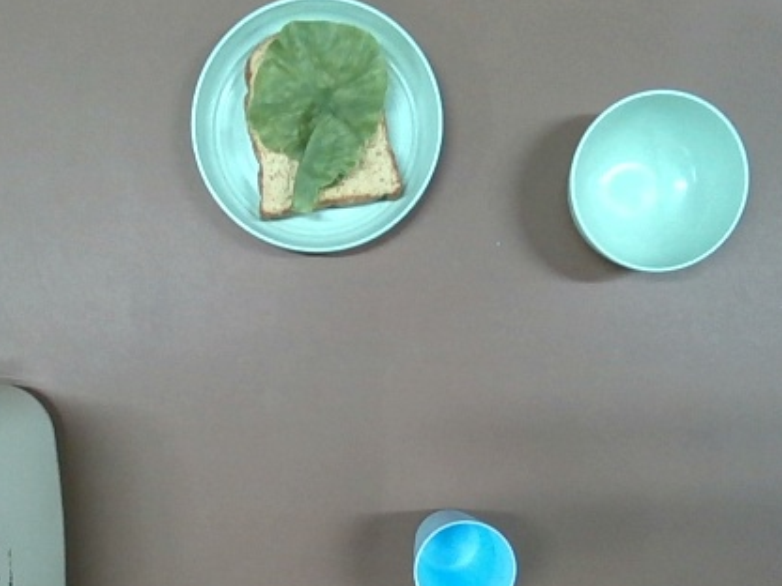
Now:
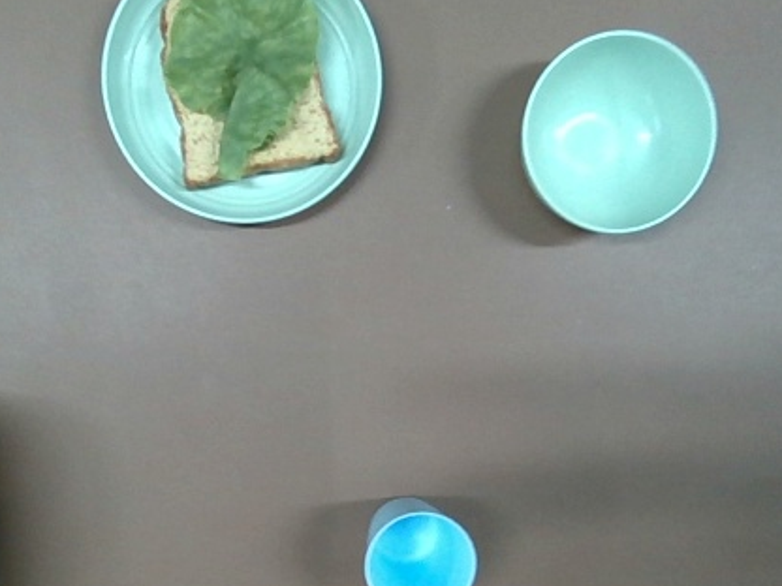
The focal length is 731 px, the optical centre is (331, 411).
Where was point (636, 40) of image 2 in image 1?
[676, 99]
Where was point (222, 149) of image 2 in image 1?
[296, 185]
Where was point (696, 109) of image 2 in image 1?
[730, 162]
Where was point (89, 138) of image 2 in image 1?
[175, 171]
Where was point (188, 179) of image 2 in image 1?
[264, 211]
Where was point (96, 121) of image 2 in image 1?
[182, 156]
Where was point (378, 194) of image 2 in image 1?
[435, 229]
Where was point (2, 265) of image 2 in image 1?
[90, 283]
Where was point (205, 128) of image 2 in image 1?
[281, 166]
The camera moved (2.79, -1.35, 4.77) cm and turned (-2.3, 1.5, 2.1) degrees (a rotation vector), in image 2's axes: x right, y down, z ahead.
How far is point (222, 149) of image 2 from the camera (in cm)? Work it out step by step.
Match in image 1: (296, 185)
Lens distortion: small
With the camera's turn undone = (296, 185) rotated by (2.3, -1.5, -2.1) degrees = (267, 154)
Parallax in x = 267 - 222 = 45 px
Pixels from centre = 267 - 331 = -64 px
Depth = (focal length * move right - pixels from centre * move ahead) / parallax = (731 * 2.79 - (-64) * 4.77) / 45 = (2039.49 - (-305.28)) / 45 = 2344.77 / 45 = 52.1 cm
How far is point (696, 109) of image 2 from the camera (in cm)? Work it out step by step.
Match in image 1: (730, 162)
Lens distortion: small
With the camera's turn undone = (730, 162) rotated by (2.3, -1.5, -2.1) degrees = (701, 118)
Parallax in y = 118 - 109 = 9 px, too small to triangulate
Estimated depth ≈ 50.8 cm
